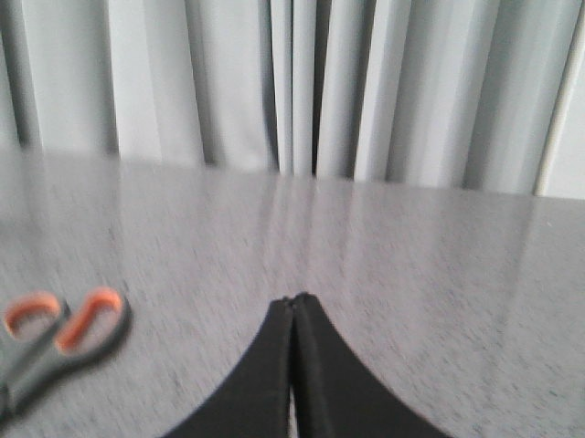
**Question:** Is the scissors at (33, 360) leftward or rightward of the gripper?
**Answer:** Left

**Question:** In the camera on the hand, the scissors at (33, 360) is how much up or down from the gripper center line? Report lengths in cm. Round it.
**Answer:** Down 10 centimeters

**Question:** What advance is still needed to bring the fingertips level with the scissors at (33, 360)? Report lengths in cm. Round it.
**Answer:** 11 centimeters

